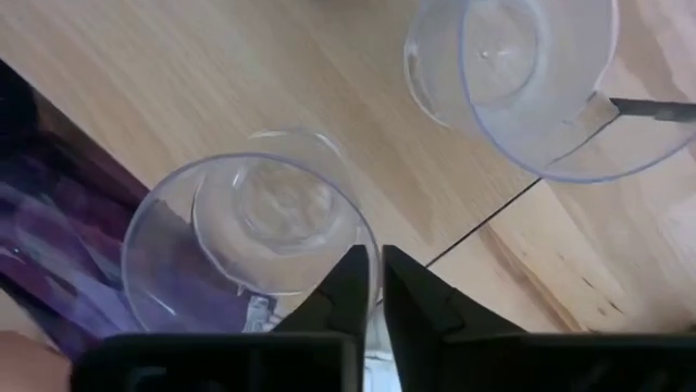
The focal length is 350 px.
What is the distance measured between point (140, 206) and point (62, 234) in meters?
0.040

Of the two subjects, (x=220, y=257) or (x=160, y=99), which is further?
(x=220, y=257)

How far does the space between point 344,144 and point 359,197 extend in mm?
28

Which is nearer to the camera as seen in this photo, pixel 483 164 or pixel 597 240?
pixel 483 164

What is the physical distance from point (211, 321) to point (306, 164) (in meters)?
0.097

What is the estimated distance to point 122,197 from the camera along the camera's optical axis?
182mm

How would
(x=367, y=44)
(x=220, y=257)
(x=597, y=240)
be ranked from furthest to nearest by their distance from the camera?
(x=597, y=240) > (x=220, y=257) > (x=367, y=44)

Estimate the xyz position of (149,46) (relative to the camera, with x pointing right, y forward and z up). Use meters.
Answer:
(-0.089, 0.159, 0.070)

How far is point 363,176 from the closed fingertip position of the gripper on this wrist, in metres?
0.073

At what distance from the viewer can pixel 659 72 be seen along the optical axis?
8.09 inches

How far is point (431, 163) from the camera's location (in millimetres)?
175

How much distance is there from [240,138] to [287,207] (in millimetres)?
41

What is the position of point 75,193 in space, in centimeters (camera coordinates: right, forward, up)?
(-13.8, 17.8, 0.3)

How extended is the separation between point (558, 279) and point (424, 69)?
0.594 ft

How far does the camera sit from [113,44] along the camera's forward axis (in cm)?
15.8

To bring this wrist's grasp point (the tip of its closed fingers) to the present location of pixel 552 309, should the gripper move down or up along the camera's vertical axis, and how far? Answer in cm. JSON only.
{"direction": "down", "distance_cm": 6.1}

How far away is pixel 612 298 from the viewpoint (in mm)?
250

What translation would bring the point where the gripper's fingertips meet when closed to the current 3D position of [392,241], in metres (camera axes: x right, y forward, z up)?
(0.014, 0.077, -0.004)

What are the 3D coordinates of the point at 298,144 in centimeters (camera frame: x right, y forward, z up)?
(-2.3, 17.2, 2.7)

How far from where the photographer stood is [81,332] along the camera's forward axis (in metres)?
0.173

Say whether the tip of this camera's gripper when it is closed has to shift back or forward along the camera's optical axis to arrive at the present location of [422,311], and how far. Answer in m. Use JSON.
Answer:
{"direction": "back", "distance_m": 0.038}

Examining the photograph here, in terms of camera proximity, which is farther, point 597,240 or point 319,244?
point 597,240

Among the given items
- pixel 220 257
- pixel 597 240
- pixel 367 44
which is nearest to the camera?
pixel 367 44

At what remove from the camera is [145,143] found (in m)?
0.171

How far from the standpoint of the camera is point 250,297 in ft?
0.620

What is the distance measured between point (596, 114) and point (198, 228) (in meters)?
0.218

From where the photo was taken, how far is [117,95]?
0.164 m
